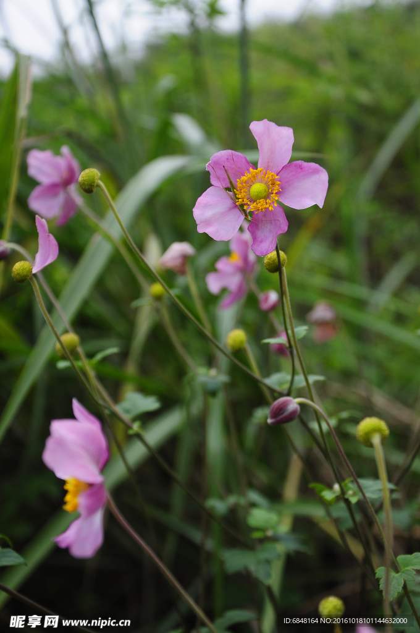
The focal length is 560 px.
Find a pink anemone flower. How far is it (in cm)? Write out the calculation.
Position in the image: (80, 478)
Opposite edges: (74, 398), (86, 557)
Apparent size = sqrt((86 - 74)**2 + (557 - 398)**2) = 159 px
Physical size ~ 5.7 cm
Distance = focal length * physical size / apparent size = 560 * 5.7 / 159 = 20.1 cm
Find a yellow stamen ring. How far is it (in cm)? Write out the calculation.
Position in the image: (258, 190)
Opposite edges: (236, 203), (278, 178)
Apparent size = sqrt((278 - 236)**2 + (203 - 178)**2) = 49 px
Physical size ~ 1.7 cm
Distance = focal length * physical size / apparent size = 560 * 1.7 / 49 = 19.4 cm
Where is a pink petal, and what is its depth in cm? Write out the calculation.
Position in the image: (75, 450)
Opposite edges: (50, 426), (103, 478)
Apparent size = sqrt((103 - 50)**2 + (478 - 426)**2) = 74 px
Physical size ~ 2.6 cm
Distance = focal length * physical size / apparent size = 560 * 2.6 / 74 = 19.7 cm
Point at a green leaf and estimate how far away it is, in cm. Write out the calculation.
Position in the image: (138, 403)
Opposite edges: (117, 405), (159, 402)
Apparent size = sqrt((159 - 117)**2 + (405 - 402)**2) = 42 px
Physical size ~ 1.8 cm
Distance = focal length * physical size / apparent size = 560 * 1.8 / 42 = 24.0 cm
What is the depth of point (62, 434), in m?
0.189
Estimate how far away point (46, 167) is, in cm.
28.7
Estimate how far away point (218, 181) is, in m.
0.194
